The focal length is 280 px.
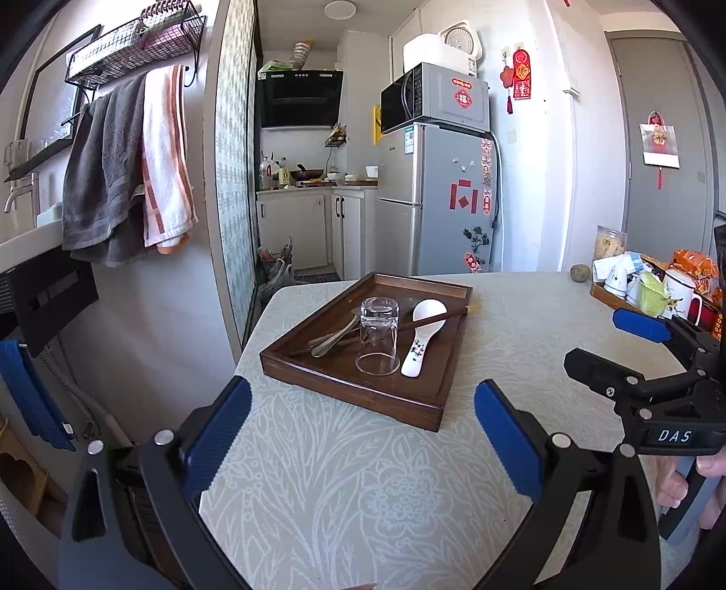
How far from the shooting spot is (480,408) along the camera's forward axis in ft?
0.331

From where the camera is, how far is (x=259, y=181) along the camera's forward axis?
1.984 meters

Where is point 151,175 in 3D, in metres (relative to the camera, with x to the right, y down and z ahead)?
(-0.403, -0.239, 0.384)

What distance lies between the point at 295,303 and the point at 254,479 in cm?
30.5

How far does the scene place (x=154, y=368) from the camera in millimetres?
662

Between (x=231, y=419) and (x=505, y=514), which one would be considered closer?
(x=231, y=419)

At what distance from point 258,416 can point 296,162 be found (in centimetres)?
256.0

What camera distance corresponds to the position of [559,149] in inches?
29.45

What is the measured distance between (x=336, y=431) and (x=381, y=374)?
2.95 inches

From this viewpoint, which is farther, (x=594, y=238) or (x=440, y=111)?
(x=594, y=238)

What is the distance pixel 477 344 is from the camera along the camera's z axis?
320mm

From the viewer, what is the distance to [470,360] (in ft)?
0.957

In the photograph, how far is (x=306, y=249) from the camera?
7.298ft

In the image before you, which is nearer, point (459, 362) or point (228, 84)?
point (459, 362)

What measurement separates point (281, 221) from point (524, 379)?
2110mm

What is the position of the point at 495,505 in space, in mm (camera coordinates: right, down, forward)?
(91, 138, 132)

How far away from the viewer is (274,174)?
2022 millimetres

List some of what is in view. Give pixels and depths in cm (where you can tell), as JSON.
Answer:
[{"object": "white ceramic soup spoon", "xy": [422, 336], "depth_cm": 29.7}, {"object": "clear drinking glass", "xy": [379, 336]}, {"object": "bench", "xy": [345, 477], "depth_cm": 16.5}, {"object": "dark brown rectangular wooden tray", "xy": [422, 400], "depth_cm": 20.0}, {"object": "metal spoon", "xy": [334, 341], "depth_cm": 28.7}]
